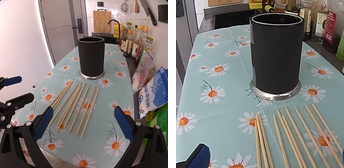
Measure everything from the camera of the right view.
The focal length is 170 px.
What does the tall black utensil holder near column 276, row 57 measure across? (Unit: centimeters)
That'd be about 10 centimeters.
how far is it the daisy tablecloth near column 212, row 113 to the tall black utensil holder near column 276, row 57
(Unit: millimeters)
Somewhere around 172 millimeters.
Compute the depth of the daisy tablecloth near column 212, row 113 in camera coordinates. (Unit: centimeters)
It's about 33 centimeters away.
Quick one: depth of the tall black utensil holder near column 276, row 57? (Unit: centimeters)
It's 30 centimeters away.
